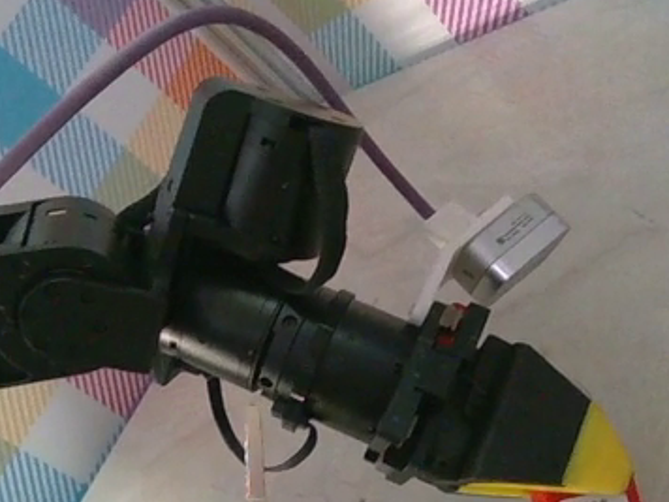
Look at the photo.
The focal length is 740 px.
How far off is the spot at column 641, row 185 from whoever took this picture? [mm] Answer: 465 millimeters.
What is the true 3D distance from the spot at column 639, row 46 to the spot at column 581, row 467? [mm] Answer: 373 millimeters.
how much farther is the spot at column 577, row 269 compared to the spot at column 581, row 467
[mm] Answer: 171 millimeters.
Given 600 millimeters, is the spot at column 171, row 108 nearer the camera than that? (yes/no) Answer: No.
